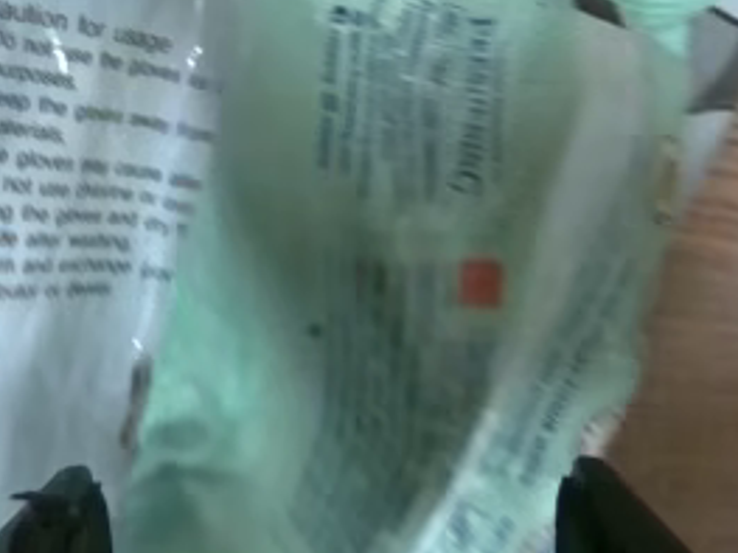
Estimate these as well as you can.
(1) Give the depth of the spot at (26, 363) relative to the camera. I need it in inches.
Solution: 5 inches
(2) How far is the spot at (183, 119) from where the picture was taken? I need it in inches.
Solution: 5 inches
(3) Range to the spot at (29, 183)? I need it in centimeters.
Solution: 12 centimeters
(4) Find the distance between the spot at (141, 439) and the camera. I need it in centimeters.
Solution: 14 centimeters
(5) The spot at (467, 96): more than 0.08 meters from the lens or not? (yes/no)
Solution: Yes
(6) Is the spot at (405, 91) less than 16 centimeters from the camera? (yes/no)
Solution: Yes
